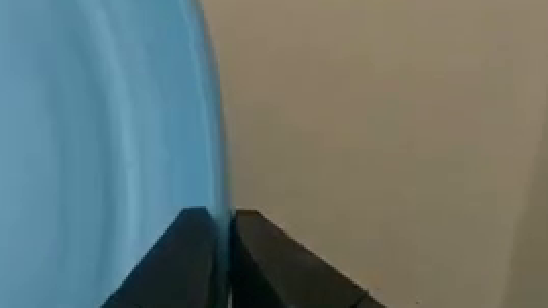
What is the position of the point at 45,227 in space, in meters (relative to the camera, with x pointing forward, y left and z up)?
(0.137, 0.049, -0.016)

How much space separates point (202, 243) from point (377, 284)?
0.317 ft

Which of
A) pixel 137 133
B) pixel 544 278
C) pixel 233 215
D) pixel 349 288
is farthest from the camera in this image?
pixel 544 278

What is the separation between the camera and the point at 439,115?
0.609ft

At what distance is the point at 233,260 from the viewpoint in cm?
9.3

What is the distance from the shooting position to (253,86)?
199 mm

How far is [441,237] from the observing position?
0.177 metres

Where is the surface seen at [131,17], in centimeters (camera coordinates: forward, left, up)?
(12.5, 2.8, 2.7)

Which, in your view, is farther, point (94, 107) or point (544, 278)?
point (544, 278)

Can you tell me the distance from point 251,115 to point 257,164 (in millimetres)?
15

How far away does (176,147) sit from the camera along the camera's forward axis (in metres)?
0.120

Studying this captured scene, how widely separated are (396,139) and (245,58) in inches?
2.00

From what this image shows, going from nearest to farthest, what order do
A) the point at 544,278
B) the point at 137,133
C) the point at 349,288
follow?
the point at 349,288
the point at 137,133
the point at 544,278

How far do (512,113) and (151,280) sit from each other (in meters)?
0.131

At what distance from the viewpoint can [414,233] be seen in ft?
0.585

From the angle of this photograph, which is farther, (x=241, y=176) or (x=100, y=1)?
(x=241, y=176)

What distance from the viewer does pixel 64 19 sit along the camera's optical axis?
5.28 inches

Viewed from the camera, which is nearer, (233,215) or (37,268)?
(233,215)

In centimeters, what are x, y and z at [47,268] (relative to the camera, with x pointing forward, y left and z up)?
(13.6, 4.8, -2.4)

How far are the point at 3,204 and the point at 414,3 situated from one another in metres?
0.127

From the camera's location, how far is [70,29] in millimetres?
134

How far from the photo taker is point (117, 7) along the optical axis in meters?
0.127

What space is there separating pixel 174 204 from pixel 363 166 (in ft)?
0.254
